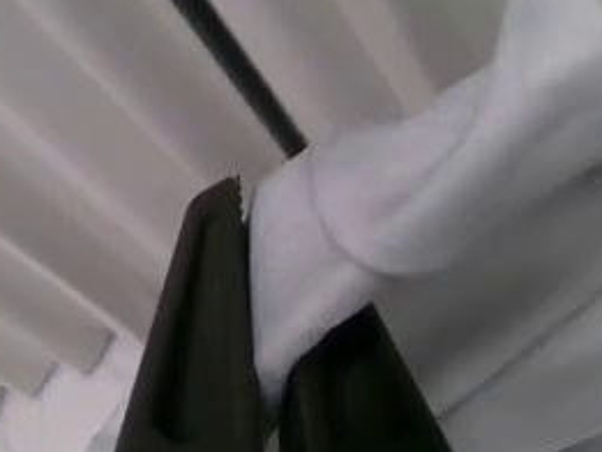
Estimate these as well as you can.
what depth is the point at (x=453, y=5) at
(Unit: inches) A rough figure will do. About 50 inches
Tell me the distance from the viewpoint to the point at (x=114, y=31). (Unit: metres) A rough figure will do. About 1.15 metres
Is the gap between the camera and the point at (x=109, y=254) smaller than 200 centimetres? Yes
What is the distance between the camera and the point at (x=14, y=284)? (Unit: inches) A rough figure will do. About 58 inches
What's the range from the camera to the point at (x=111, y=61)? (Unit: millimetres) About 1165 millimetres
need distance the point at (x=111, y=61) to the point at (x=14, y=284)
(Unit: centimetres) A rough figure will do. About 57 centimetres
